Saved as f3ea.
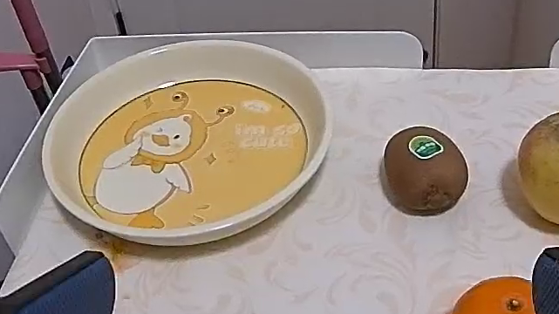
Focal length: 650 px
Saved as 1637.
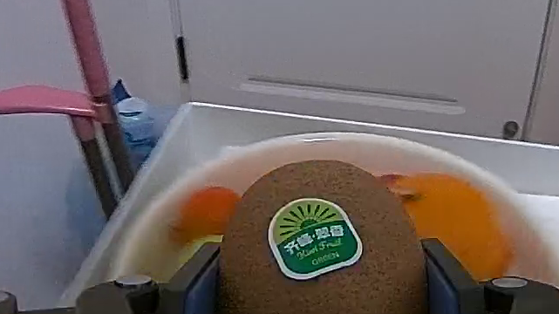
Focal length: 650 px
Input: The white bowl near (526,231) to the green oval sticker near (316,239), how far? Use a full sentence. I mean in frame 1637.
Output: Between the white bowl near (526,231) and the green oval sticker near (316,239), the distance is 19.5 centimetres.
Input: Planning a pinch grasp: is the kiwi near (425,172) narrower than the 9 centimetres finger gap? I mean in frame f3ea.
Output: yes
